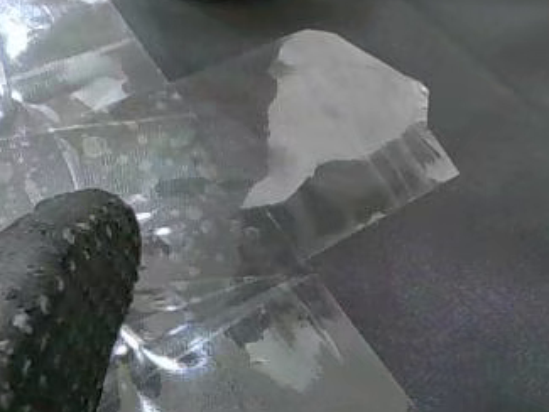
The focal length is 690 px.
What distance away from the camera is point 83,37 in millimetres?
163

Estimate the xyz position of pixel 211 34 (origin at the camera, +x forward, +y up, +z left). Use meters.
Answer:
(0.170, 0.043, 0.016)

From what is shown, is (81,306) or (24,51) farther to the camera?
(24,51)

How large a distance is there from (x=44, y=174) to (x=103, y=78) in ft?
0.096

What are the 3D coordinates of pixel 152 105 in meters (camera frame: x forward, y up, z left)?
(0.154, 0.023, 0.027)

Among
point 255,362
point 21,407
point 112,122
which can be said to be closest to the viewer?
point 21,407

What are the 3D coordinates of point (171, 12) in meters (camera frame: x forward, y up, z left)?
(0.172, 0.049, 0.026)

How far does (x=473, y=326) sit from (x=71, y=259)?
0.084 m

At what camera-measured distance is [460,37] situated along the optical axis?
0.177 metres

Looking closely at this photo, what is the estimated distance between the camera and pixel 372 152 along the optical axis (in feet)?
0.503

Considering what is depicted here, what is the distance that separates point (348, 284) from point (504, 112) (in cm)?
6.3

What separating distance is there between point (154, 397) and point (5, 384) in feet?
0.190

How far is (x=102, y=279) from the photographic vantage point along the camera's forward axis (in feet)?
0.281

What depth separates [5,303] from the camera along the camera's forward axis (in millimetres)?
68

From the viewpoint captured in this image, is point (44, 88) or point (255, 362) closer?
point (255, 362)

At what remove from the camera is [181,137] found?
0.150m

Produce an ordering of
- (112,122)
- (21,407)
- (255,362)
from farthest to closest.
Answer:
(112,122), (255,362), (21,407)

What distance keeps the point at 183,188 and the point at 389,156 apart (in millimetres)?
47

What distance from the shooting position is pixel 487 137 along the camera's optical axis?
0.523ft

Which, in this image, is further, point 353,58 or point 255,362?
point 353,58

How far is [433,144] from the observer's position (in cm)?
15.7

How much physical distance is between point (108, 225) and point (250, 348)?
4.6 centimetres

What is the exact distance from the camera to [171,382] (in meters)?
0.120
